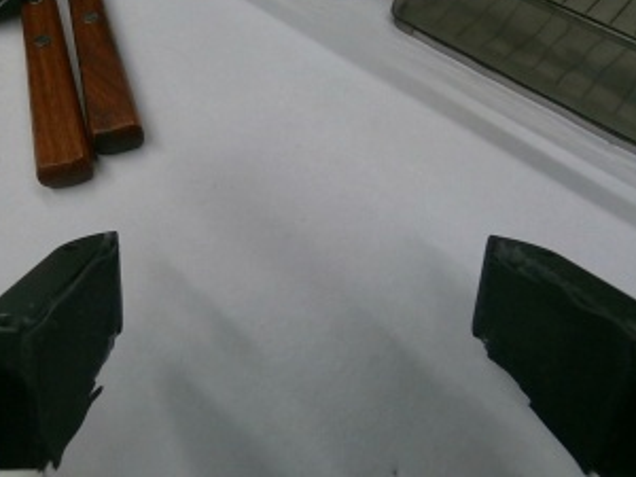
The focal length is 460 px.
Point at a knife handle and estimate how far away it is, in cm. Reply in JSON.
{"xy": [111, 109], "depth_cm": 14.5}
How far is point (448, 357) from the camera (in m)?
0.114
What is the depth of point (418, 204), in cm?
13.9
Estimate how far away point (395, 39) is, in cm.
18.3
